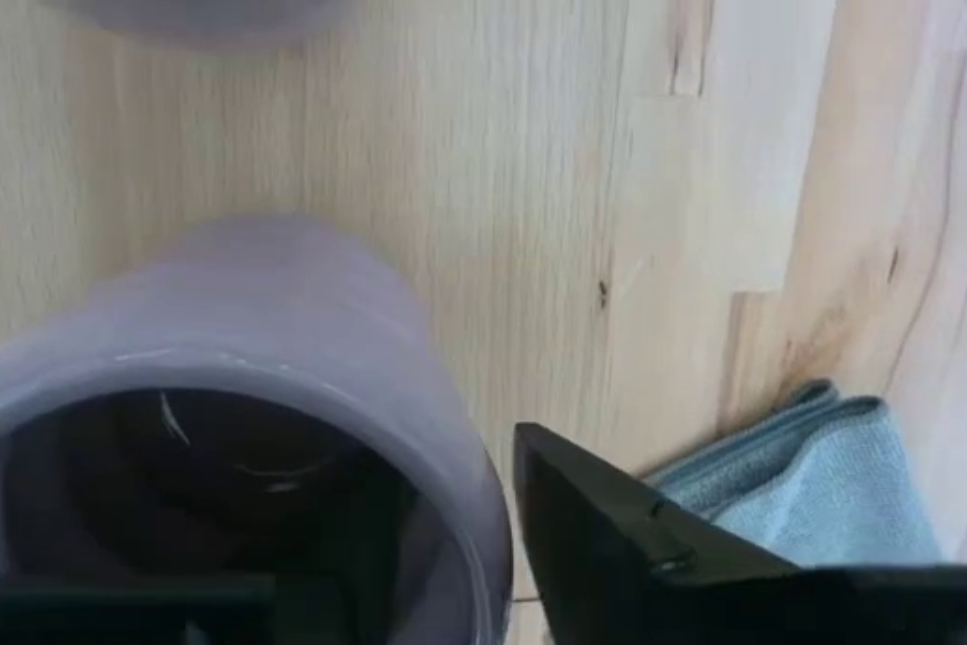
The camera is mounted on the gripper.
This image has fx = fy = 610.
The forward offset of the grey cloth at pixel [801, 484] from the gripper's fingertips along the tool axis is 0.11 m.
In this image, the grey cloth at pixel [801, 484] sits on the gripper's right.
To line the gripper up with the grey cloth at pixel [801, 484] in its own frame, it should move 0.15 m right and 0.08 m down.
